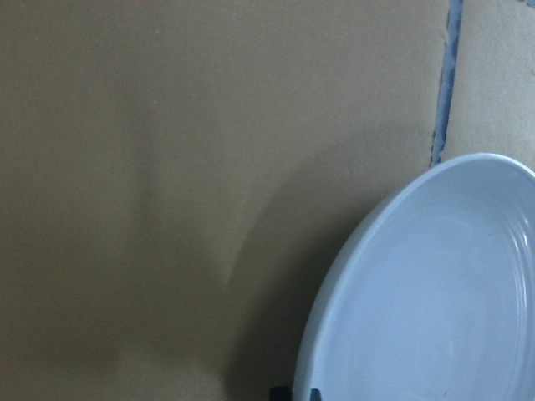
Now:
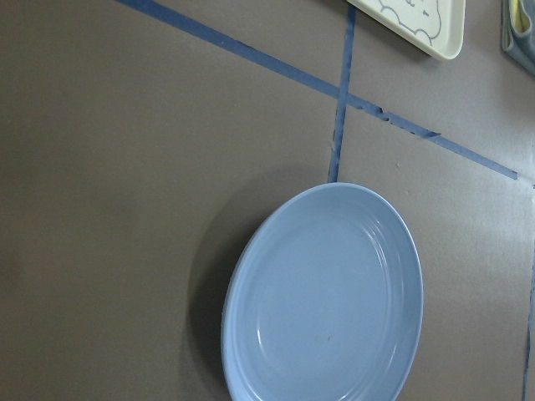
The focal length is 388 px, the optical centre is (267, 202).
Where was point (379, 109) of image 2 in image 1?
out of view
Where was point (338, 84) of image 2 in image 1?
out of view
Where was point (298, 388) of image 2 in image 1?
out of view
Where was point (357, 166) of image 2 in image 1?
[481, 74]
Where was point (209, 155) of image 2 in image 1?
[250, 53]
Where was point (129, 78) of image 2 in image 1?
out of view
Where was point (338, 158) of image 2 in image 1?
[454, 60]
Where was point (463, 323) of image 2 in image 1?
out of view
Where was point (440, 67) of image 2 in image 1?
out of view
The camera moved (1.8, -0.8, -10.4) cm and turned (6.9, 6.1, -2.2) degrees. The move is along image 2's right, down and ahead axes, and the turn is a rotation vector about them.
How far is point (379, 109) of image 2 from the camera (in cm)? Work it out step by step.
In image 1: out of view, so can't triangulate
Depth by eye ≈ 34.7 cm
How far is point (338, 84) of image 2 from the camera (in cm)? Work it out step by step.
In image 1: out of view, so can't triangulate
Depth by eye ≈ 31.8 cm
